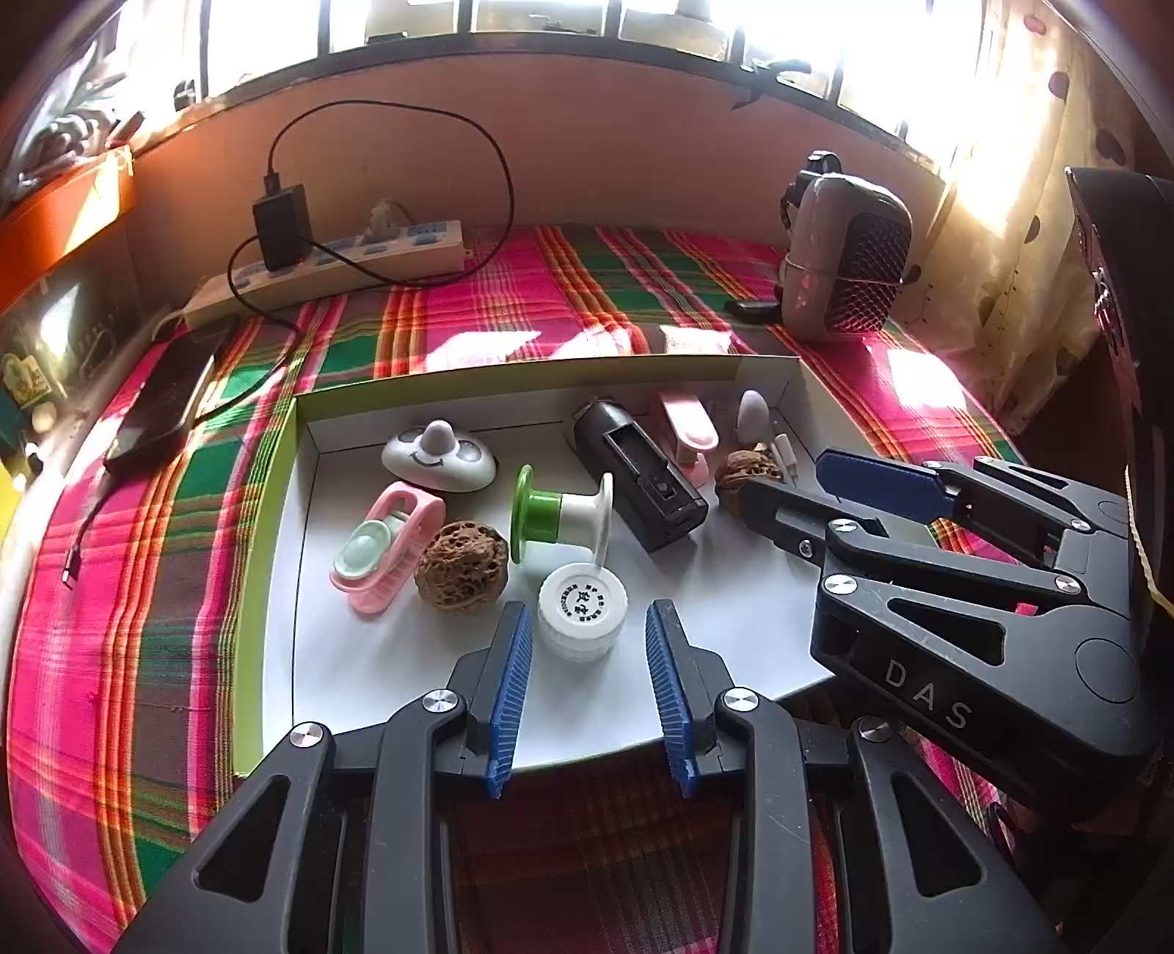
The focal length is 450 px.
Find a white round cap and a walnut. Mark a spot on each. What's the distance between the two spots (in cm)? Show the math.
White round cap: pixel (580, 597), depth ≈ 13.2 cm
Walnut: pixel (462, 568), depth ≈ 12.6 cm
Offset in the image plane ≈ 3.5 cm
Depth offset = 13.2 - 12.6 = 0.6 cm
Distance = sqrt(offset in the image plane^2 + depth offset^2) = sqrt(3.5^2 + 0.6^2) = 3.6 cm
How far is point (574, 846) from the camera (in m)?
0.101
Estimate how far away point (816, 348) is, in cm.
29.3
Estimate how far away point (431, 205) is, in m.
0.360
